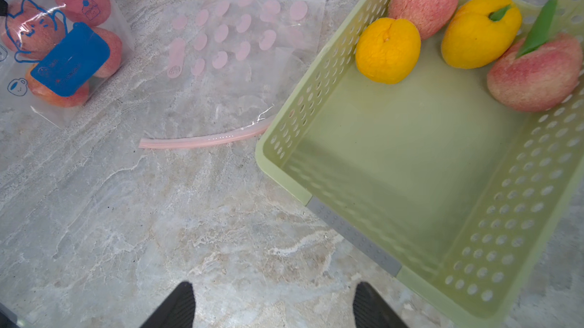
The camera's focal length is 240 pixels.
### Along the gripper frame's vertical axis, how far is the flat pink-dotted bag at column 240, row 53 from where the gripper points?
Move 5.7 cm up.

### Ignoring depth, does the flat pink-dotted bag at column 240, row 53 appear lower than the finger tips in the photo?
No.

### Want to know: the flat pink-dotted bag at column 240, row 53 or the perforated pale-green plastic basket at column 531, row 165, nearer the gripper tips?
The perforated pale-green plastic basket sits closer.

